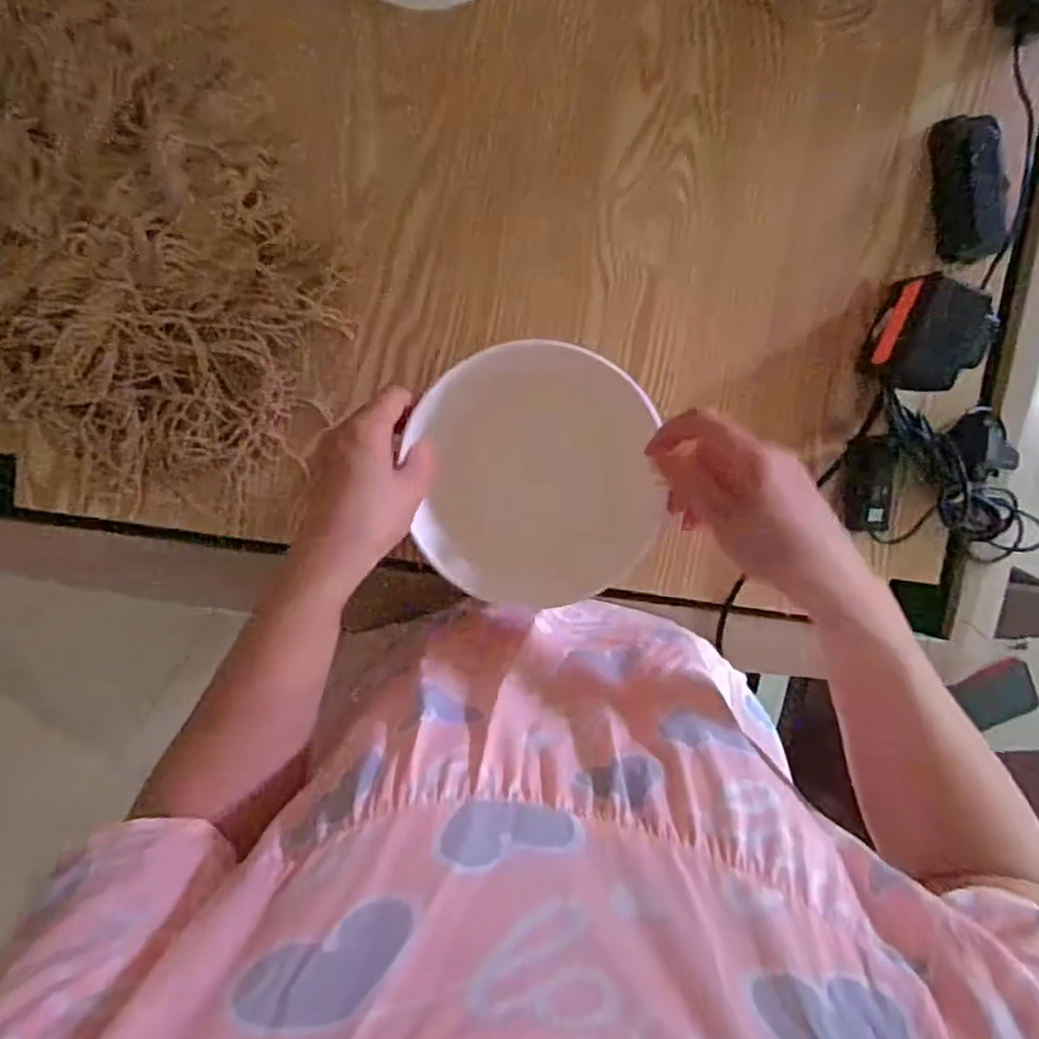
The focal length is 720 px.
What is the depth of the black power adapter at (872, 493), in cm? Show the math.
Edge pixels: (875, 435), (863, 535)
Physical size ≈ 7.9 cm
Size in pixels = √((875 - 863)² + (535 - 435)²) = 101 px
Depth = focal length · physical size / size in pixels = 720 · 7.9 / 101 = 56.3 cm
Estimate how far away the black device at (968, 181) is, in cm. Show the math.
Edge pixels: (965, 116), (972, 263)
Physical size ≈ 11.8 cm
Size in pixels = √((972 - 965)² + (263 - 116)²) = 147 px
Depth = focal length · physical size / size in pixels = 720 · 11.8 / 147 = 57.8 cm
